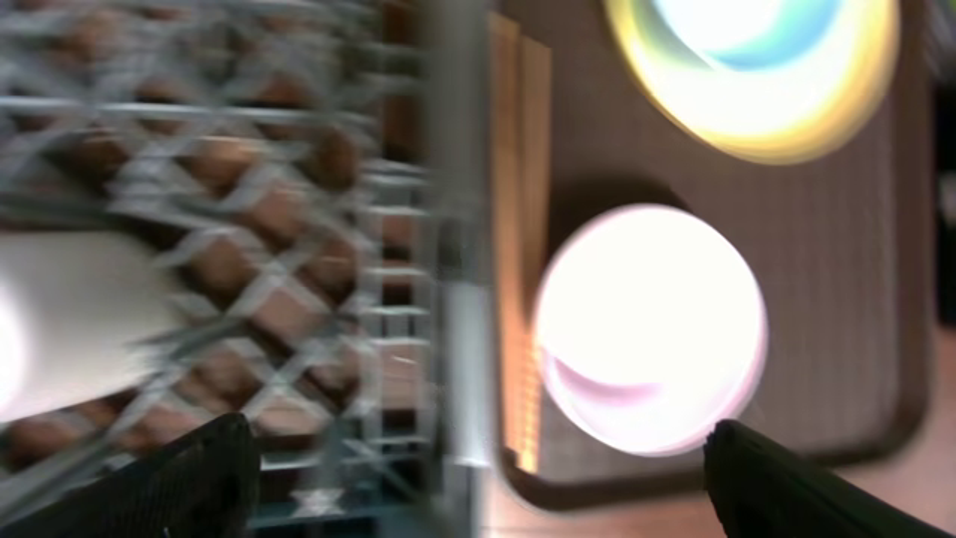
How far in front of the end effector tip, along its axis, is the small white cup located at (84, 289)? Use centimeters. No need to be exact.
about 8 centimeters
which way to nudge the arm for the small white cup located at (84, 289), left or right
left
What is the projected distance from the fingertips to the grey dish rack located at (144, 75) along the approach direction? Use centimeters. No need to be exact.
about 17 centimeters
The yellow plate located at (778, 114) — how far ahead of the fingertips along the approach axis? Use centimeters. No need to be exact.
about 24 centimeters
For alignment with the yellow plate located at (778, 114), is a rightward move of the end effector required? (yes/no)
yes
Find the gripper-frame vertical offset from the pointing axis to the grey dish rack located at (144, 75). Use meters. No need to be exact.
0.05 meters up
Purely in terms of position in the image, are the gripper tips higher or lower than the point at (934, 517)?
higher
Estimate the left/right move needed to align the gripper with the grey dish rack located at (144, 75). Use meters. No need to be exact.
0.16 meters left
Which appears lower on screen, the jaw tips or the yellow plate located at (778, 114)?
the jaw tips
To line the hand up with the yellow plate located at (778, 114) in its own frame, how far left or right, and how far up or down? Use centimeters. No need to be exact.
19 centimeters right; 3 centimeters up
